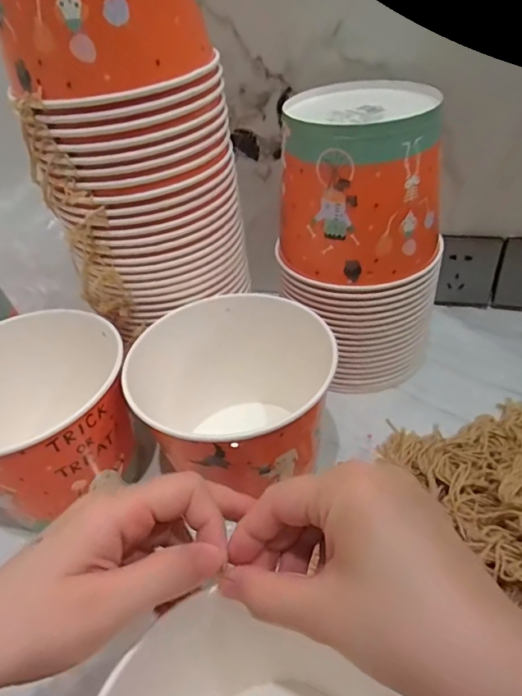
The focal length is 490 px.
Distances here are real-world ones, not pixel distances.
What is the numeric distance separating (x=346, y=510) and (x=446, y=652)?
2.24 inches

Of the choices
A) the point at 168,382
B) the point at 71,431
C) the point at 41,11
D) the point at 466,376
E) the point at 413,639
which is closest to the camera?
the point at 413,639

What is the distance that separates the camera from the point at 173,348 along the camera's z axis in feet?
1.47

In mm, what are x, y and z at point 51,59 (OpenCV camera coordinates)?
(-135, -186, 313)

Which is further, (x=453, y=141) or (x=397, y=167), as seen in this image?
(x=453, y=141)

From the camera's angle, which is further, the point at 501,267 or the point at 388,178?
the point at 501,267

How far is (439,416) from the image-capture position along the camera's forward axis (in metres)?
0.48

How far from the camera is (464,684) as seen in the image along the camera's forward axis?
0.546 feet

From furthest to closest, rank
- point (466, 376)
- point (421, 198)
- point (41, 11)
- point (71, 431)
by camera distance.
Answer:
point (466, 376) → point (421, 198) → point (71, 431) → point (41, 11)

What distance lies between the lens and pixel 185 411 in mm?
469

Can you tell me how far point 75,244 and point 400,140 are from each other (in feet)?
0.89

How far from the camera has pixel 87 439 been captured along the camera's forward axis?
0.37 m

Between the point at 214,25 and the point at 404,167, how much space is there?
258mm

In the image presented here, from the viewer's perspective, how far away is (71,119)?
338 mm

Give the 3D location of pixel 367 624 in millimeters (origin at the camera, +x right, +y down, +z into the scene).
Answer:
(40, 104, 182)

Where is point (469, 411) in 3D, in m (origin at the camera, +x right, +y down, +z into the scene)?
(0.207, 0.063, 0.483)

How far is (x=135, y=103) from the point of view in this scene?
33.2 centimetres

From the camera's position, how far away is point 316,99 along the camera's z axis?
0.43m

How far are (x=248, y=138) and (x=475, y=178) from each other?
0.25m

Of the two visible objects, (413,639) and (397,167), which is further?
(397,167)

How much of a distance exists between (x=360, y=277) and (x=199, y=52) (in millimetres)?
215

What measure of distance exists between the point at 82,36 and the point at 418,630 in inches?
14.41

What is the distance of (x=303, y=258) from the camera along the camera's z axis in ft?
1.46
